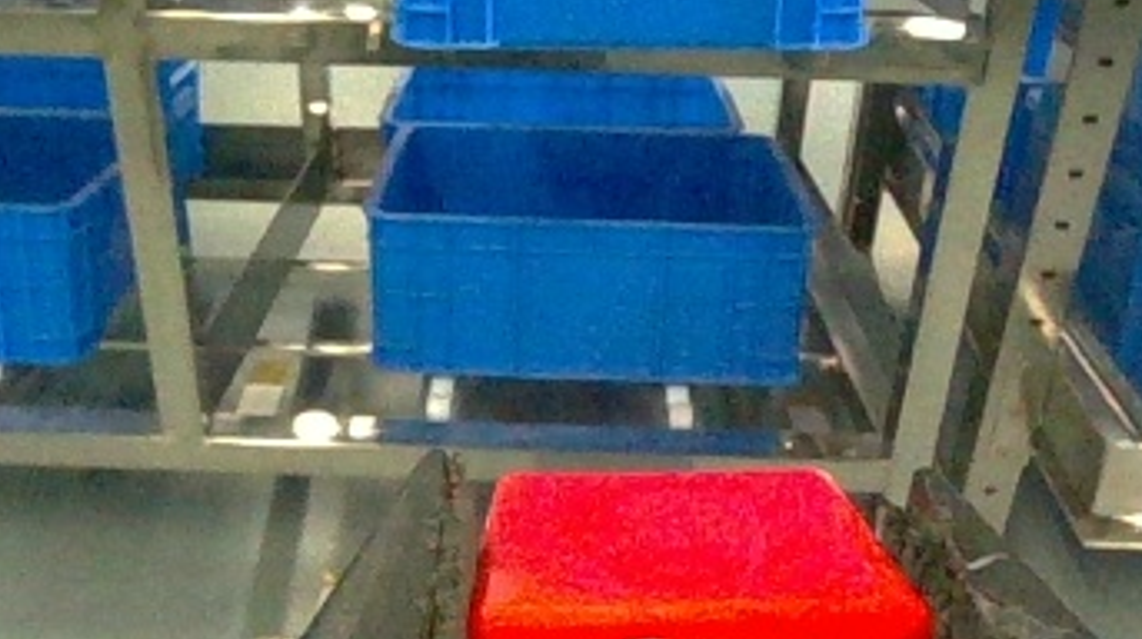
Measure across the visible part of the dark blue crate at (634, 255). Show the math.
Actual size ~ 40.5 cm
Endpoints: (369, 248), (805, 260)
Apparent size = sqrt((805 - 369)**2 + (260 - 248)**2) = 436 px
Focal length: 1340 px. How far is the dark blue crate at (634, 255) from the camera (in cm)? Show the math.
Distance = focal length * actual size / apparent size = 1340 * 40.5 / 436 = 124.5 cm
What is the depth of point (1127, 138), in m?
1.20
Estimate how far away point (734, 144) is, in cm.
151.6
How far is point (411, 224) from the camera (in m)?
1.23
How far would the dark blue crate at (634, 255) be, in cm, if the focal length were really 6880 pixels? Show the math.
Distance = focal length * actual size / apparent size = 6880 * 40.5 / 436 = 639.1 cm
